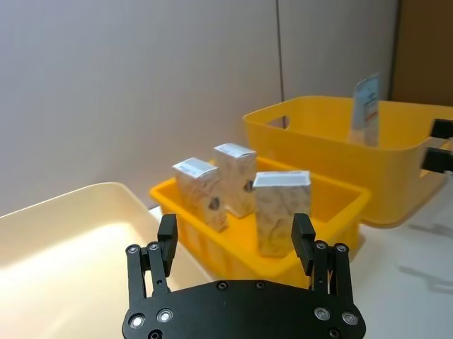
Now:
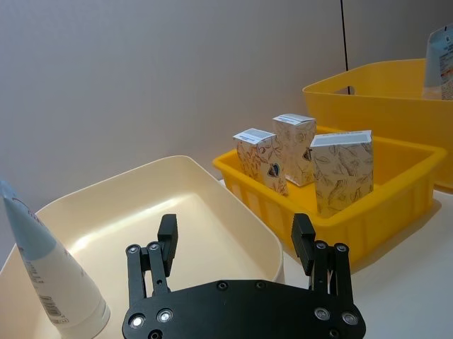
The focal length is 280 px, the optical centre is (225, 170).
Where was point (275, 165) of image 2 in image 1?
[216, 198]
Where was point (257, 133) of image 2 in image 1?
[198, 164]
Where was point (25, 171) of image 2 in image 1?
out of view
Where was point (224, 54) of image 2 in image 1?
[165, 77]
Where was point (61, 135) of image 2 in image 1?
out of view
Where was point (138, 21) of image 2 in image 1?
[68, 33]
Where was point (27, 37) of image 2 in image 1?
out of view
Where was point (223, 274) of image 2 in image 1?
hidden
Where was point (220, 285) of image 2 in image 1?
on the gripper
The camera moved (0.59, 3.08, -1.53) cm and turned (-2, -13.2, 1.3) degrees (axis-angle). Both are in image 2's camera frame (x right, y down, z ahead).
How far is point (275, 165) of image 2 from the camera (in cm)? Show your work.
Same point in image 1: (216, 198)
Lens distortion: small
With the camera's turn undone = (216, 198) rotated by (2, 13.2, -1.3) degrees = (282, 188)
Disparity in y = 188 - 165 = 23 px
Pixels from centre = 188 - 170 = 18 px
Depth = (focal length * move down - pixels from centre * move ahead) / disparity = (280 * 3.08 - 18 * (-1.53)) / 23 = (862.4 - (-27.54)) / 23 = 889.94 / 23 = 38.7 cm
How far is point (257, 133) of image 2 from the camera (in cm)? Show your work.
Same point in image 1: (198, 164)
Lens distortion: small
With the camera's turn undone = (198, 164) rotated by (2, 13.2, -1.3) degrees = (263, 154)
Disparity in y = 154 - 133 = 21 px
Pixels from centre = 154 - 170 = -16 px
Depth = (focal length * move down - pixels from centre * move ahead) / disparity = (280 * 3.08 - (-16) * (-1.53)) / 21 = (862.4 - 24.48) / 21 = 837.92 / 21 = 39.9 cm
